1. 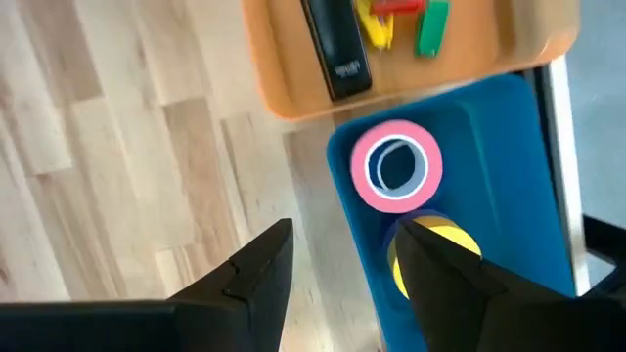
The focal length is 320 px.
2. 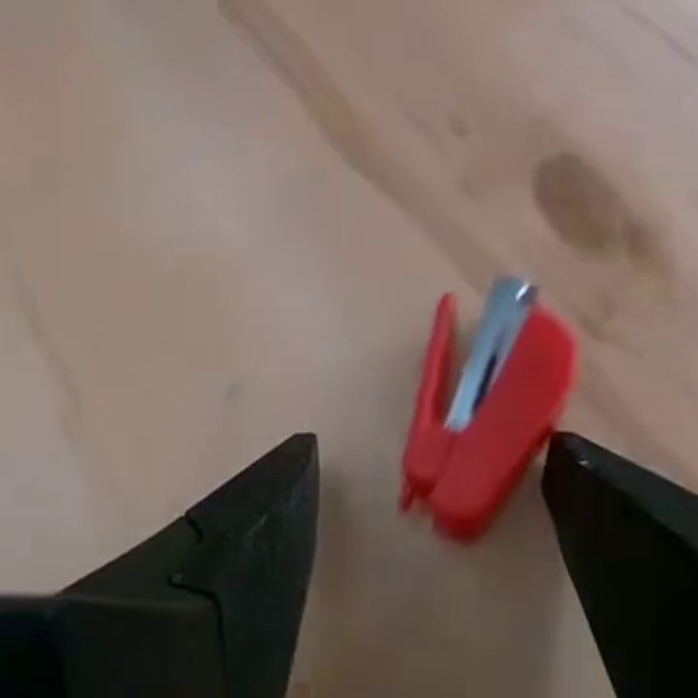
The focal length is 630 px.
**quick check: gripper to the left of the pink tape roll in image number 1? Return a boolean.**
True

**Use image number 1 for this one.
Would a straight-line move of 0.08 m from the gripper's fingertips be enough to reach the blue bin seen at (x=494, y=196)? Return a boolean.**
False

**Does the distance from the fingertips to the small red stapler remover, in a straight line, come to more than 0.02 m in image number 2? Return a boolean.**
False

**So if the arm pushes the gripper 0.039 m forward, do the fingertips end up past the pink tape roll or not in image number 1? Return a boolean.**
False

